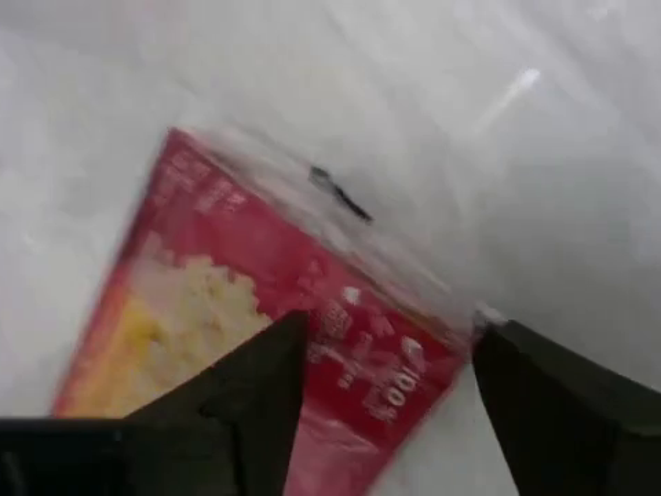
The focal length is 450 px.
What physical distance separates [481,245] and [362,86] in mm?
46

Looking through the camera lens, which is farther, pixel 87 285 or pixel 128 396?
pixel 87 285

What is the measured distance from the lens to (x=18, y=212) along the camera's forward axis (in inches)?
6.47

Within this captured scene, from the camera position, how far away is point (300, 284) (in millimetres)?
108

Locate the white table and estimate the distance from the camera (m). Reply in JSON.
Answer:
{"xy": [591, 124], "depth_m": 0.086}

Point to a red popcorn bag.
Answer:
(252, 324)

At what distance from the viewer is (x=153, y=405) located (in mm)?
62

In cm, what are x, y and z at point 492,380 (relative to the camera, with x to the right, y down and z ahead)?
(3.4, 2.8, 9.2)

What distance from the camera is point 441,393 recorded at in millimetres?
99

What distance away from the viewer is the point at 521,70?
9.0 cm

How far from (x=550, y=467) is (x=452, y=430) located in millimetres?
35

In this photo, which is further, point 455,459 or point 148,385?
point 148,385

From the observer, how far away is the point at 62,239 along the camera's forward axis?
15.6 centimetres

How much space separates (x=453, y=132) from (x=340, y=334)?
0.172ft

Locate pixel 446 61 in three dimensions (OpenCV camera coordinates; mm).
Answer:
(26, -41, 96)

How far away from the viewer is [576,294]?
0.296ft

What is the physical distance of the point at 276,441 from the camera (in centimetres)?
7.7

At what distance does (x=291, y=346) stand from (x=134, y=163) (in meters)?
0.088

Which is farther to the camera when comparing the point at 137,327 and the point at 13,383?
the point at 13,383
